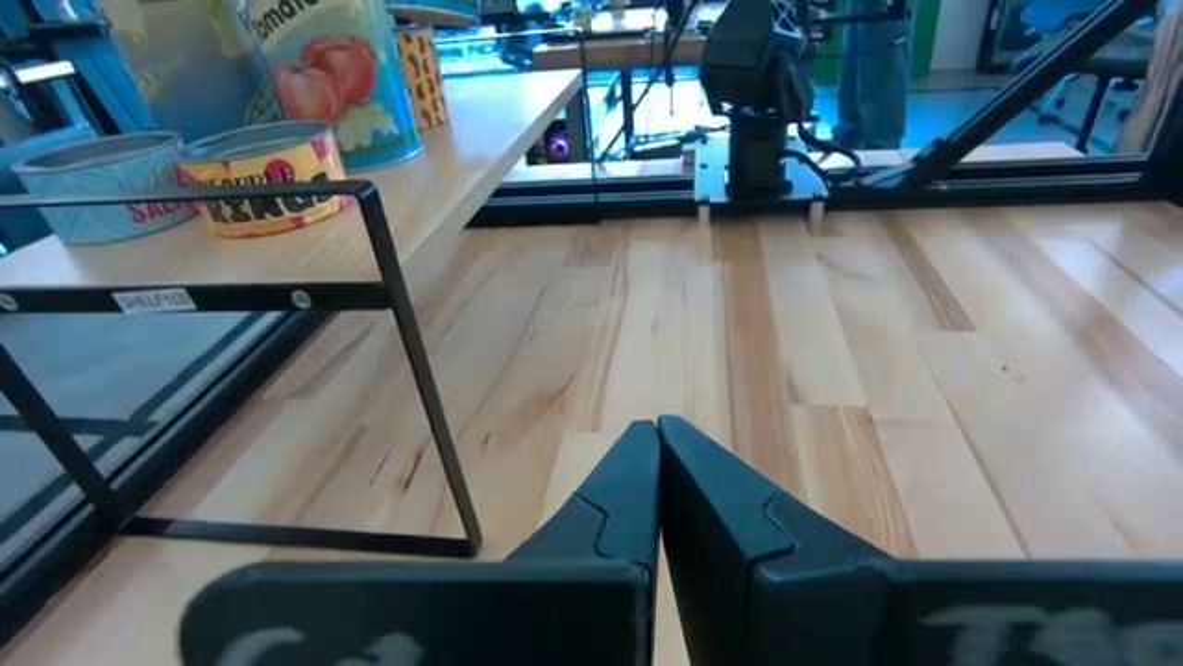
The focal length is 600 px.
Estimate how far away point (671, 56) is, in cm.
170.1
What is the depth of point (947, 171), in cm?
57.2
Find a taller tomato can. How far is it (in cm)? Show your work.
Location: (326, 45)
Opposite edges: (277, 92), (398, 62)
Apparent size = sqrt((398 - 277)^2 + (92 - 62)^2) = 125 px
True size ≈ 6.1 cm
Distance = focal length * true size / apparent size = 600 * 6.1 / 125 = 29.3 cm
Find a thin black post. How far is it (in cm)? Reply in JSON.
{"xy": [366, 193], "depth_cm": 19.0}
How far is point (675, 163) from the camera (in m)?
0.69
